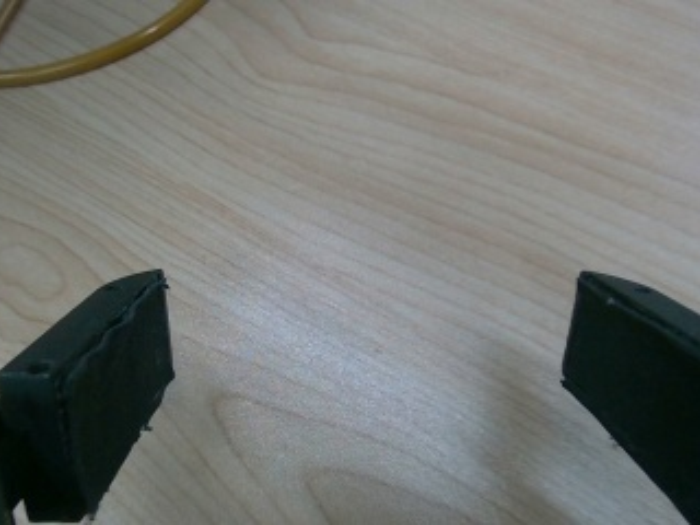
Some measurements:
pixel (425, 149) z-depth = 14.7 cm.
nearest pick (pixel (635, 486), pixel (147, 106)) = Pixel (635, 486).
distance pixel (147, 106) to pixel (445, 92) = 9.8 cm.
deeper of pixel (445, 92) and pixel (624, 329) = Pixel (445, 92).
